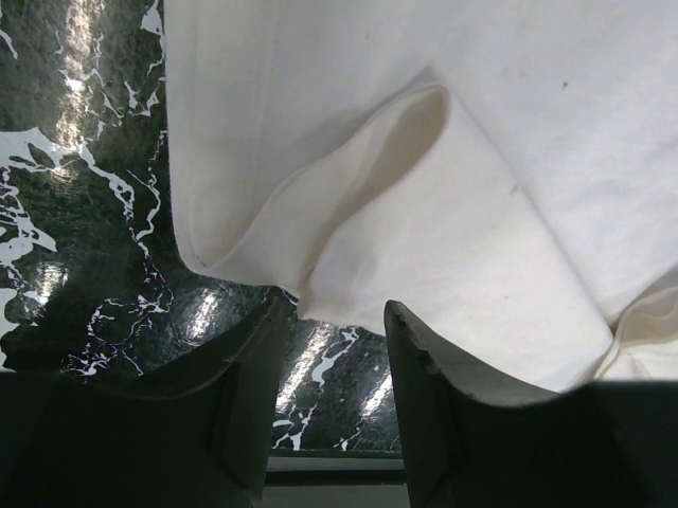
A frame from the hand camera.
Input: depth of the surface at (254, 43) relative to the surface at (525, 393), how much more
In mm, please.
Output: 47 mm
Input: Is the distance from the camera to the surface at (405, 280) smaller than the distance from the camera to the surface at (589, 379)? Return a boolean.
Output: True
Input: Please compare the surface at (590, 61) and the surface at (473, 282) and say which is nearer to the camera.
Output: The surface at (590, 61)
Input: dist the surface at (525, 393) to the surface at (46, 318), in mm?
Output: 168 mm
Input: Depth estimate for the surface at (46, 318), please. In mm, please.
Output: 156 mm
